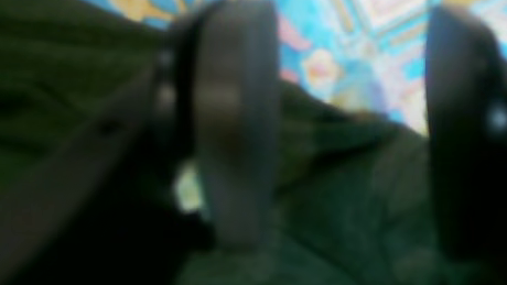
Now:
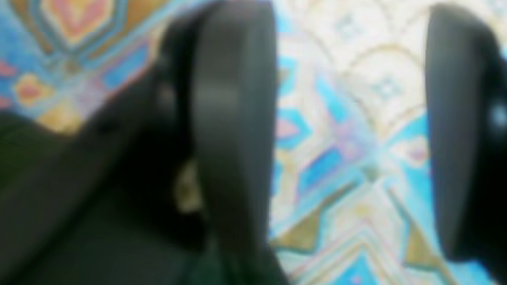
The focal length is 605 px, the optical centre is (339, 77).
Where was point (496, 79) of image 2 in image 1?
on the gripper
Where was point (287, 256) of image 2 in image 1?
out of view
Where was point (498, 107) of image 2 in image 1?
on the gripper
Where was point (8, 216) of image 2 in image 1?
on the gripper
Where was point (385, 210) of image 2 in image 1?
out of view
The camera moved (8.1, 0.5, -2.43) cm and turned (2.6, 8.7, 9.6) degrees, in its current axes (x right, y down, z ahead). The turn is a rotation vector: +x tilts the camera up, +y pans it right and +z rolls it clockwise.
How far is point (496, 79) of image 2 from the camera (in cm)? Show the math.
Same point in image 1: it moves with the camera, so can't triangulate
Estimated depth ≈ 8.8 cm
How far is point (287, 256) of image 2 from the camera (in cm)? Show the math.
Same point in image 1: out of view, so can't triangulate
Estimated depth ≈ 24.1 cm
